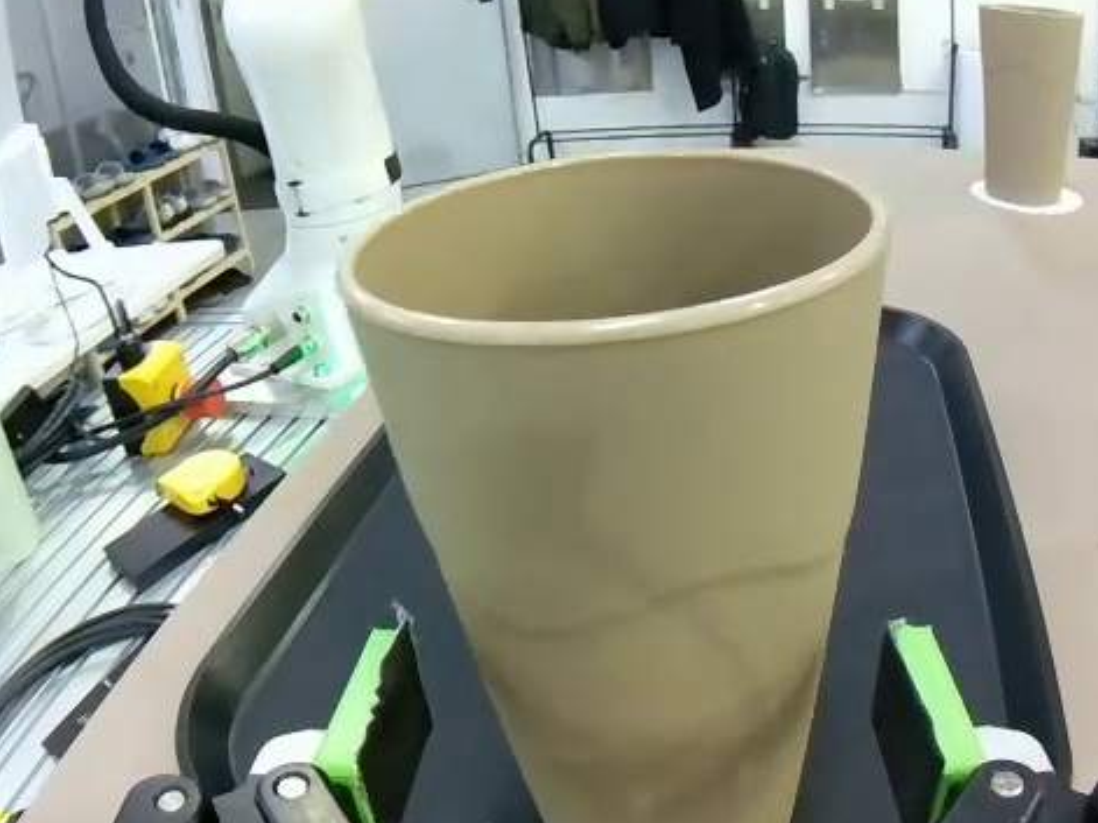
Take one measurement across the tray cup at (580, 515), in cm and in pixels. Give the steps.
Real size ≈ 6.8 cm
Edges: (412, 494), (840, 548)
Size in the image = √((840 − 412)² + (548 − 494)²) = 431 px
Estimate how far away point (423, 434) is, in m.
0.114
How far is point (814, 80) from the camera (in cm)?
371.5
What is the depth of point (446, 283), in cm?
15.4
